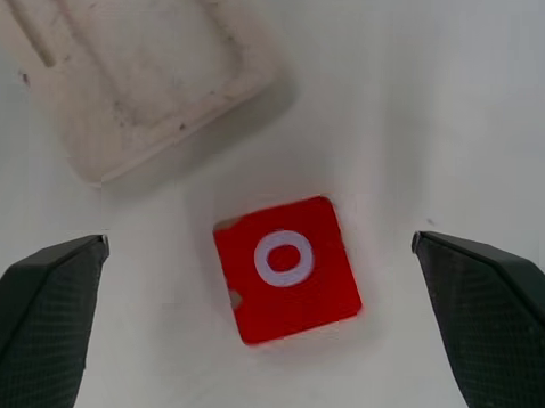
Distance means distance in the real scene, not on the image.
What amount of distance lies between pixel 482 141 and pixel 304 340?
3.10 inches

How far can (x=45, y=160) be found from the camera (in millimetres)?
123

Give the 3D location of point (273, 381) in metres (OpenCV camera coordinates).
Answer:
(0.000, 0.046, 0.116)

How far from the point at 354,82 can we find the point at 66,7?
0.090 metres

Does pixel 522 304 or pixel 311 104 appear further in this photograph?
pixel 311 104

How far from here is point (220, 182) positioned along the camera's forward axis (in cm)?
12.6

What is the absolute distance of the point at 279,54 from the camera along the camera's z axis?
13.6cm

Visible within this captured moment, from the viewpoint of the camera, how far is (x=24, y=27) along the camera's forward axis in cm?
12.8

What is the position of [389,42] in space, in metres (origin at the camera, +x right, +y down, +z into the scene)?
(0.036, -0.050, 0.142)

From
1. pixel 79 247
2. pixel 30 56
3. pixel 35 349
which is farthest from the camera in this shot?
pixel 30 56

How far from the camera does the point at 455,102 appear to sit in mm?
140

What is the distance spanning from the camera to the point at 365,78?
13.9 cm

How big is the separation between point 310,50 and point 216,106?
34mm

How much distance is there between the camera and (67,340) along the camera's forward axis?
3.03 inches

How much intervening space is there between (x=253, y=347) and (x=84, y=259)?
51mm

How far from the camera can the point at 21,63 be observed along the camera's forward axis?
126mm

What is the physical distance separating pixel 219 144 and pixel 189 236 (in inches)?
1.09

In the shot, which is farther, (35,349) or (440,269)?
(440,269)

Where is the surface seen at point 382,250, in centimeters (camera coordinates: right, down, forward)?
(3.0, 1.3, 12.5)

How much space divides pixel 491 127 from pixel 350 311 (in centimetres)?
7.1

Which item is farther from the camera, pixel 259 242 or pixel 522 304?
pixel 259 242

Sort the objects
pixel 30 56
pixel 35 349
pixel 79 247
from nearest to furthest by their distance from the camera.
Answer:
pixel 35 349 → pixel 79 247 → pixel 30 56

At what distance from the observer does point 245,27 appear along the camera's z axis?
13.5 cm
